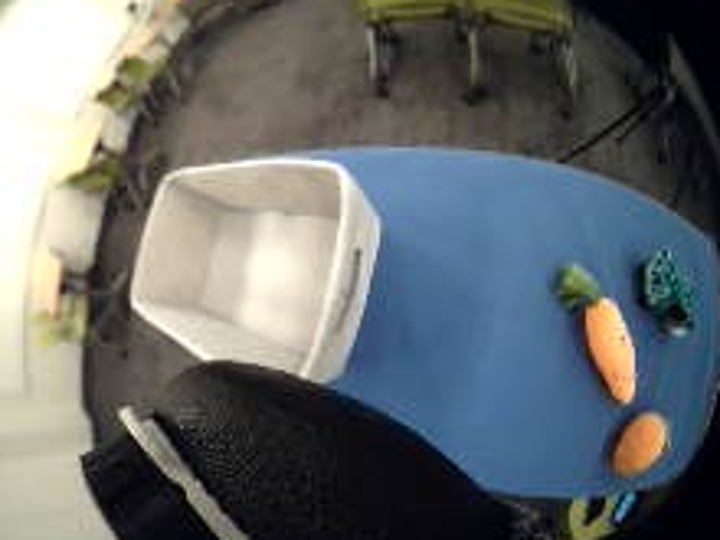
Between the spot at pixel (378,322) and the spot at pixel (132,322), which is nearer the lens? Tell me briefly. Closer: the spot at pixel (378,322)
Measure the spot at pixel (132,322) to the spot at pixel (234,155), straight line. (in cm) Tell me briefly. Estimated: 158.0 centimetres.
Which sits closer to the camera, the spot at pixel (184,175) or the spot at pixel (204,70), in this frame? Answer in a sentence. It looks like the spot at pixel (184,175) is nearer.
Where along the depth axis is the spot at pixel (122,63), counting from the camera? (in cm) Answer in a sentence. The depth is 110.5 centimetres.
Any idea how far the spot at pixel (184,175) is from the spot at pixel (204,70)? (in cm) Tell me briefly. Approximately 262.0 centimetres.
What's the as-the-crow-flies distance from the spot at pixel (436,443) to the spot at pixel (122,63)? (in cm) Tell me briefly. 303.8 centimetres
